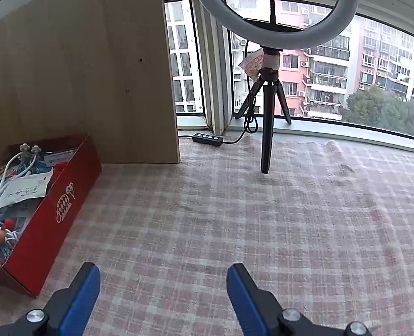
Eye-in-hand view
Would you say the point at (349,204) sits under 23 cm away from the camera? no
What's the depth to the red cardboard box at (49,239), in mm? 299 mm, roughly.
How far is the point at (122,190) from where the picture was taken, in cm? About 43.1 cm.
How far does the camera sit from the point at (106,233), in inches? Approximately 13.9 in.
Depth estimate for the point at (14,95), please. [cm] The depth is 44.6 cm.
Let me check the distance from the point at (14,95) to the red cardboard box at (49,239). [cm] Just about 39.8 cm.
